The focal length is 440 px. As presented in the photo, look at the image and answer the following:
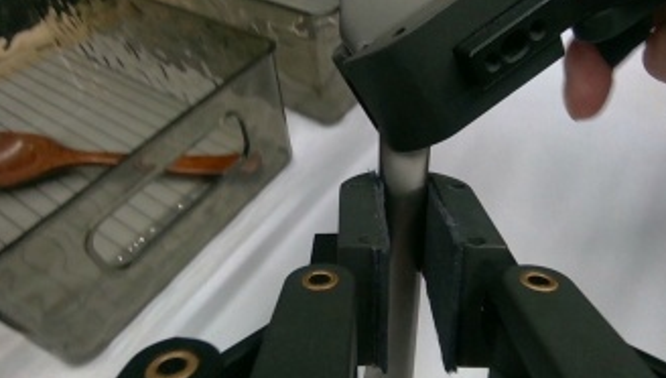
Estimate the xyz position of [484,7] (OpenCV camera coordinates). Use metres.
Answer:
(0.024, -0.029, 0.069)

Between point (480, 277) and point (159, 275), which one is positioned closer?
point (480, 277)

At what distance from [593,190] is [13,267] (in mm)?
264

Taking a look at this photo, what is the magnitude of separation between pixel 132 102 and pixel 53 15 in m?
0.104

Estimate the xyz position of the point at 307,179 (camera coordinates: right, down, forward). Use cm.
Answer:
(-1.4, -0.5, 25.6)

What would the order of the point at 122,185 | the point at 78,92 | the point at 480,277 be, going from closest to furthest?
the point at 480,277 < the point at 122,185 < the point at 78,92

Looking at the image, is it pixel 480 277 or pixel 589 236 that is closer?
pixel 480 277

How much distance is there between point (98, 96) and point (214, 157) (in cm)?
12.4

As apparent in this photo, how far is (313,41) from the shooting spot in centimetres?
24.0

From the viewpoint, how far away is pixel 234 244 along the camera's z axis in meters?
0.230

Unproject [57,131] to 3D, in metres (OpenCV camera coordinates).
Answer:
(-0.178, -0.038, 0.297)

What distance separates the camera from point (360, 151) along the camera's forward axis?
0.878ft

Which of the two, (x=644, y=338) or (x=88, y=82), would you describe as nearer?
(x=644, y=338)

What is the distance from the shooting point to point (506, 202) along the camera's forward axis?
23.5 cm

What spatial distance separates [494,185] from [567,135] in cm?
6.7

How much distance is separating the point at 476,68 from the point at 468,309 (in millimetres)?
40

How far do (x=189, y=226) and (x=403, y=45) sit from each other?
0.549 ft

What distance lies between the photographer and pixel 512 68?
71 millimetres

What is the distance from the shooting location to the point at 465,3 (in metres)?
0.068

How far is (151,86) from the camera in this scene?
0.323 m

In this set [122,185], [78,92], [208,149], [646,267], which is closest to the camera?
[122,185]

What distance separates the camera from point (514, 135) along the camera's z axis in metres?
0.268

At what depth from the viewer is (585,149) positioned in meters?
0.255
